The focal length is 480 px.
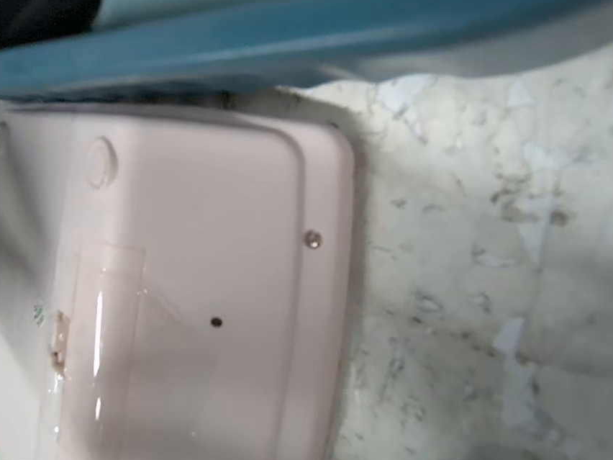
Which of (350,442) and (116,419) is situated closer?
(116,419)

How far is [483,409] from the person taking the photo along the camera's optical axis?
0.353 feet

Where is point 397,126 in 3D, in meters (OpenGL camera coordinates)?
(0.018, 0.021, -0.114)

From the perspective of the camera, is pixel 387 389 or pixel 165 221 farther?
pixel 387 389

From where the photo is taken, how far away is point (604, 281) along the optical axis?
3.96 inches

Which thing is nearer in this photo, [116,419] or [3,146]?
[116,419]

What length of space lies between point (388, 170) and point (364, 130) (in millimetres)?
10

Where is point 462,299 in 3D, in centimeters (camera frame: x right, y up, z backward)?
(3.0, -1.3, -10.9)

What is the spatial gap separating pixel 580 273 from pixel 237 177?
6.4 cm

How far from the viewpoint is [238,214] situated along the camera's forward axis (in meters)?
0.099

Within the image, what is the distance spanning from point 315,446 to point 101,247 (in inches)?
2.44

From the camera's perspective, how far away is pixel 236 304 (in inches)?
3.96

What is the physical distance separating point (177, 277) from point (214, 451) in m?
0.036

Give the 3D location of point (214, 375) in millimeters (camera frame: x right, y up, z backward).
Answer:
(-20, -28, -100)

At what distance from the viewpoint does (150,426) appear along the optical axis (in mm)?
97

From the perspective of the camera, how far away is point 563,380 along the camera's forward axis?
103mm

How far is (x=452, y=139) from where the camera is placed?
0.360 ft

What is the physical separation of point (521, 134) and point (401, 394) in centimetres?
5.5

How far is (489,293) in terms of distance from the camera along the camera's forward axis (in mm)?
107

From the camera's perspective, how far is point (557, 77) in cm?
10.3
